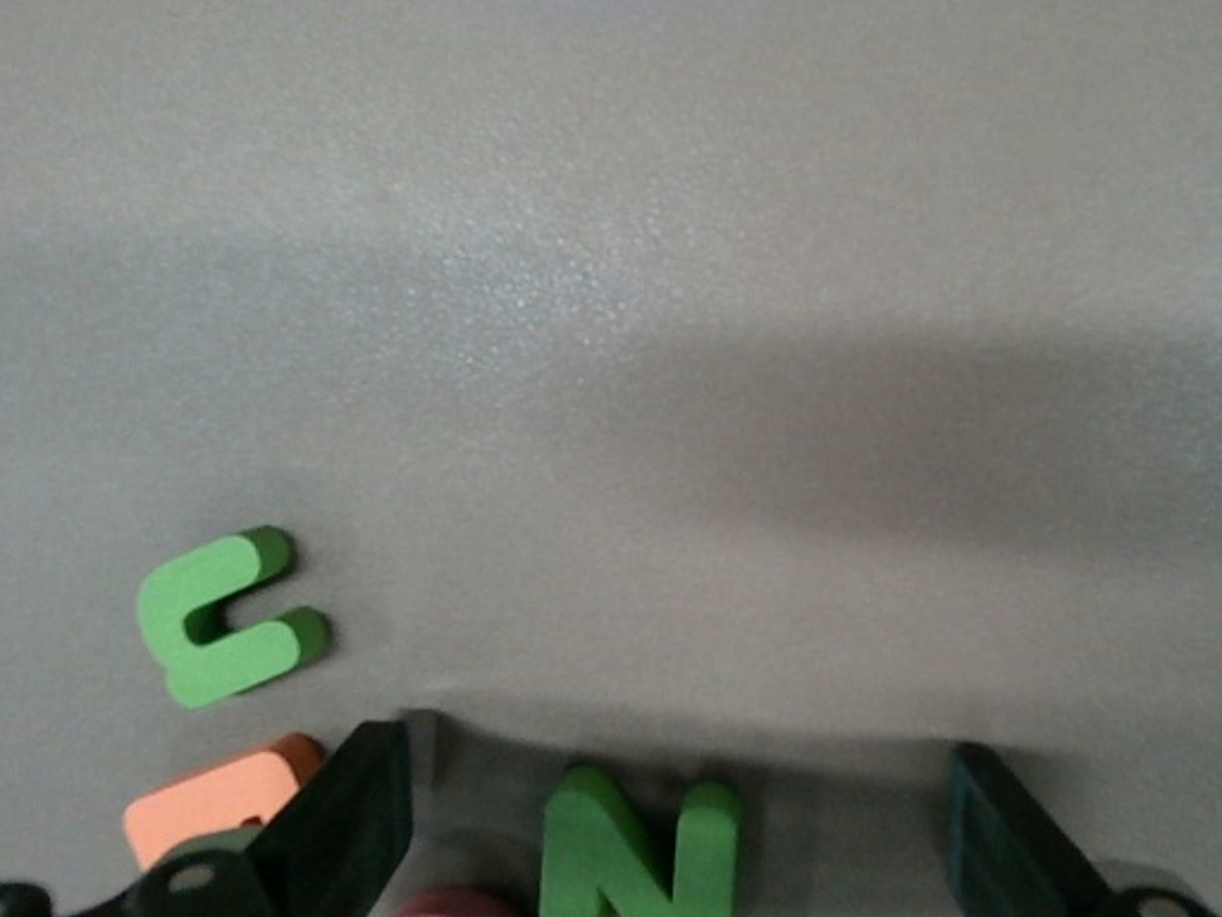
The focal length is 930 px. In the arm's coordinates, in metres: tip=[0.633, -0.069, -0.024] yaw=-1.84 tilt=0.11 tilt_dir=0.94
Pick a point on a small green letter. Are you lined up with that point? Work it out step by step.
Small green letter: at (602, 865)
Going straight down, the gripper lands at: (682, 773)
Error right in the picture ≈ -0.008 m
Error up in the picture ≈ -0.003 m
Picture right, in the arm's axes = (cos(yaw), sin(yaw)) = (cos(-1.84), sin(-1.84)) = (-0.266, -0.964)
Picture up, in the arm's axes = (-sin(yaw), cos(yaw)) = (0.964, -0.266)
Move = error right × picture right + error up × picture up = -0.008 × (-0.266, -0.964) + (-0.003) × (0.964, -0.266) = (-0.001, 0.009) m
New position = tip + move = (0.633, -0.069) + (-0.001, 0.009) = (0.632, -0.060) m
Distance to move = √((-0.001)² + 0.009²) = 0.009 m
Lined up (within 0.02 m)? 0.009 < 0.02, so yes
